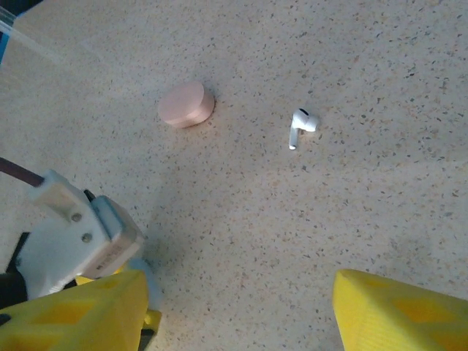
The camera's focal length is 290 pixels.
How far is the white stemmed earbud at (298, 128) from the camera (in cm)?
23.0
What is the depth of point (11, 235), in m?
0.433
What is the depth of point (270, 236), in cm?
22.9
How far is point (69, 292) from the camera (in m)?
0.074
